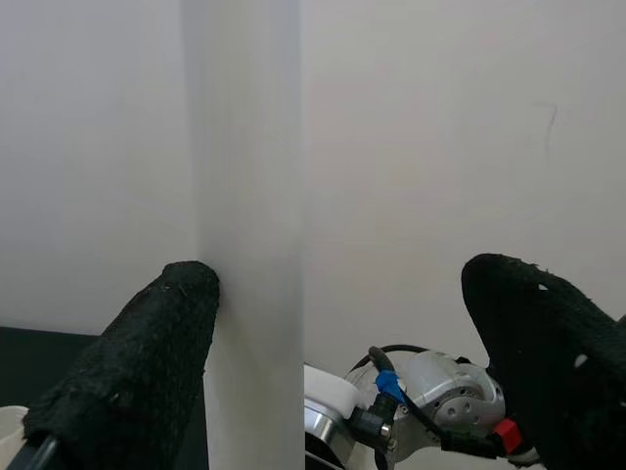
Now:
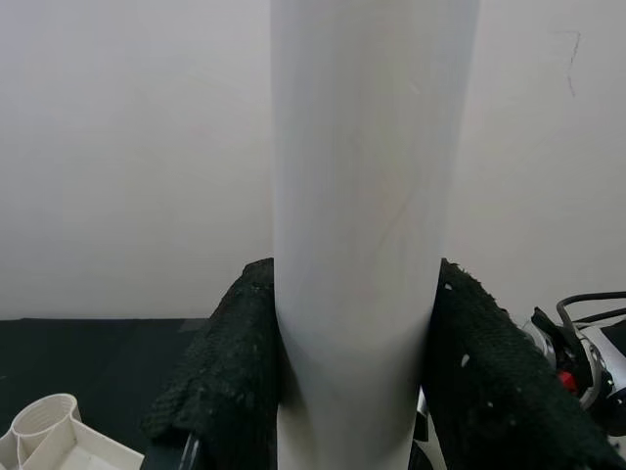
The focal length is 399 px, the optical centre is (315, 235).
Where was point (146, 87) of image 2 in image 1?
[148, 111]
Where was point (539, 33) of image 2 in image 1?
[518, 100]
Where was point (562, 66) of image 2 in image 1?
[538, 131]
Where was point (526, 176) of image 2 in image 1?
[502, 229]
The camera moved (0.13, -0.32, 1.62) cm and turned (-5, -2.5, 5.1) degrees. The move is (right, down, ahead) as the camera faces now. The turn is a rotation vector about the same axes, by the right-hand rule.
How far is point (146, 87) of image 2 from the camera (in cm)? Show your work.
In image 1: (148, 111)
Lens distortion: small
Corrected for the turn = (148, 111) rotated by (5, 2.5, -5.1) degrees = (152, 89)
Shift in x = 152 − 146 = 6 px, too small to triangulate
Estimated depth ≈ 53.1 cm
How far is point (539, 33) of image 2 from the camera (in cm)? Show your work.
In image 1: (518, 100)
Lens distortion: small
Corrected for the turn = (518, 100) rotated by (5, 2.5, -5.1) degrees = (533, 36)
Shift in x = 533 − 539 = -6 px, too small to triangulate
Estimated depth ≈ 48.7 cm
